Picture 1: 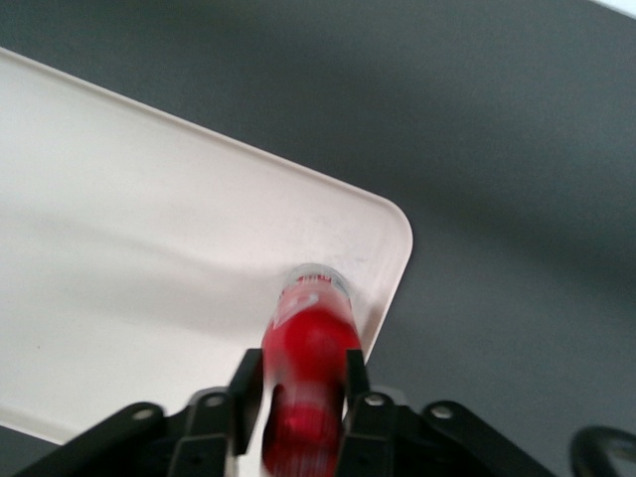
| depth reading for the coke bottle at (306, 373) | 14.5 cm |
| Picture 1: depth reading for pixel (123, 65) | 28.5 cm |
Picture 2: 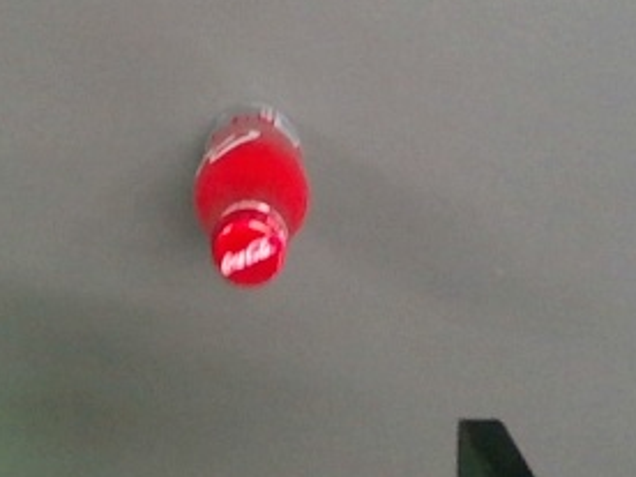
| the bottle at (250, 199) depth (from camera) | 35.5 cm |
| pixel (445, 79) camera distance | 50.4 cm |
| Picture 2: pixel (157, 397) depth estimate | 54.8 cm |
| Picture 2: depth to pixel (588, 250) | 54.3 cm |
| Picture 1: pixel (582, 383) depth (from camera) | 32.0 cm |
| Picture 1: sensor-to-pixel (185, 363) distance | 30.1 cm |
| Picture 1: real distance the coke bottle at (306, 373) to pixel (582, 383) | 29.5 cm |
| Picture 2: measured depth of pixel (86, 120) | 49.3 cm |
